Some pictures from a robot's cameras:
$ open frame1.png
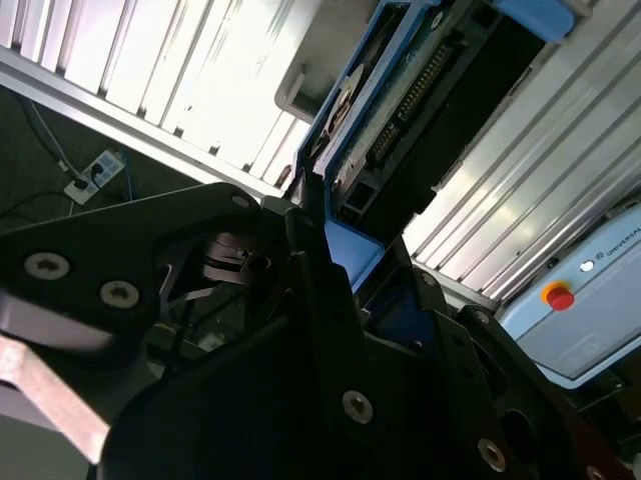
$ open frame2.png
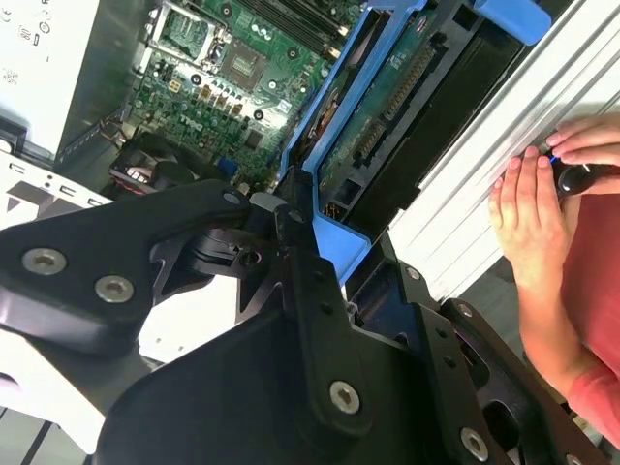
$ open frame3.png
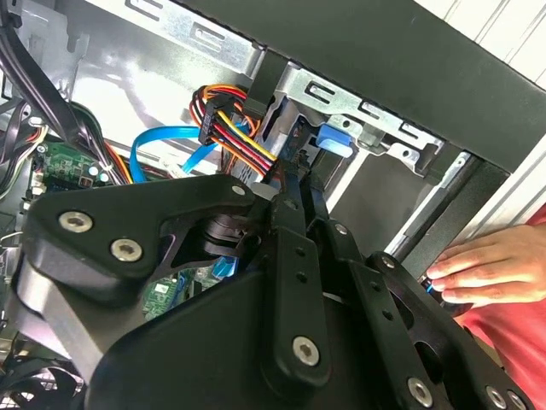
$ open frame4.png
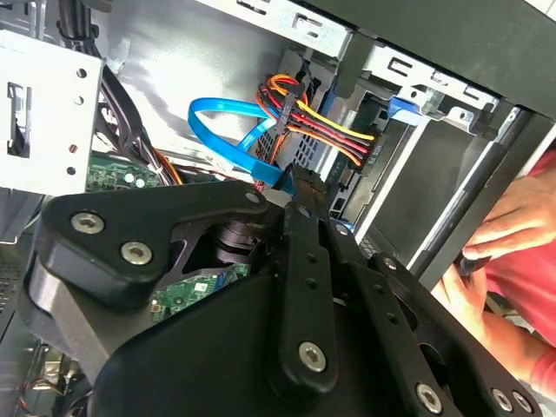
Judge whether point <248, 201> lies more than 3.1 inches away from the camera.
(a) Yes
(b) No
a
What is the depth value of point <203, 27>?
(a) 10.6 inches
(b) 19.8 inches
a
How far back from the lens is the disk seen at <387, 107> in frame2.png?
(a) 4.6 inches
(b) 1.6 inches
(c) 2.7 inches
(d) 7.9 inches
a
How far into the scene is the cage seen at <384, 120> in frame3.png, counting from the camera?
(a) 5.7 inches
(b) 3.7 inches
a
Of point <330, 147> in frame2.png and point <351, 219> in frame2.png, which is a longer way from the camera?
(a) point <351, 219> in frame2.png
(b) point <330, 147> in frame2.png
b
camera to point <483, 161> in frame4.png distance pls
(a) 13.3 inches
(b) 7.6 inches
b
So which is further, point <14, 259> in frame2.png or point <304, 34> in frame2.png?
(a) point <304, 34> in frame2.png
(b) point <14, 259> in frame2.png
a
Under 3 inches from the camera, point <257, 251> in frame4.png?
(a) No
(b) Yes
a
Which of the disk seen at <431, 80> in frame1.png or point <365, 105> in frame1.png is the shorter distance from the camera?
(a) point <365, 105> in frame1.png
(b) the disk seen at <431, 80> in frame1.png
b
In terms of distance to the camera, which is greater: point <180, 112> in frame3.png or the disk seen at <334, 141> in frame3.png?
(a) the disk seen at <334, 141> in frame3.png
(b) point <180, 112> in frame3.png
b
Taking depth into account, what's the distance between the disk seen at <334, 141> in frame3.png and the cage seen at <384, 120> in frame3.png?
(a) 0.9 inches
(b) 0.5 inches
a
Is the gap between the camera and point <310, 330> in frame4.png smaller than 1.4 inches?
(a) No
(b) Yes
a
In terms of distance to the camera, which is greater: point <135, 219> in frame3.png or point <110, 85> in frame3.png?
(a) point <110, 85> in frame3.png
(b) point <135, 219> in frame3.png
a
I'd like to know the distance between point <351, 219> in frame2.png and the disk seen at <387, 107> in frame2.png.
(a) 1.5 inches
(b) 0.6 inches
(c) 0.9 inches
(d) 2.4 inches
a
